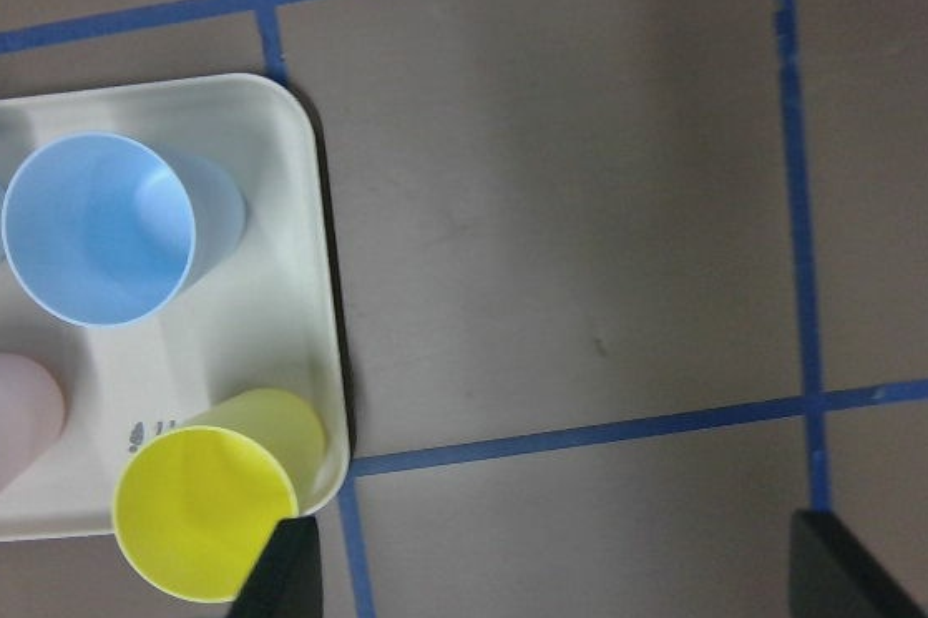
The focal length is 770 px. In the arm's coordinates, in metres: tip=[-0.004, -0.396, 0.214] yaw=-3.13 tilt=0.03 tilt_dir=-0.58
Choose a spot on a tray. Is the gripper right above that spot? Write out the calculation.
Tray: at (251, 324)
Going straight down, the gripper lands at: (530, 323)
Error right in the picture ≈ -0.140 m
Error up in the picture ≈ 0.002 m
Picture right, in the arm's axes = (cos(yaw), sin(yaw)) = (cos(-3.13), sin(-3.13)) = (-1.000, -0.012)
Picture up, in the arm's axes = (-sin(yaw), cos(yaw)) = (0.012, -1.000)
Move = error right × picture right + error up × picture up = -0.140 × (-1.000, -0.012) + 0.002 × (0.012, -1.000) = (0.140, 0.000) m
New position = tip + move = (-0.004, -0.396) + (0.140, 0.000) = (0.136, -0.396) m
Distance to move = √(0.140² + 0.000²) = 0.140 m
Lined up (within 0.02 m)? 0.140 ≥ 0.02, so no
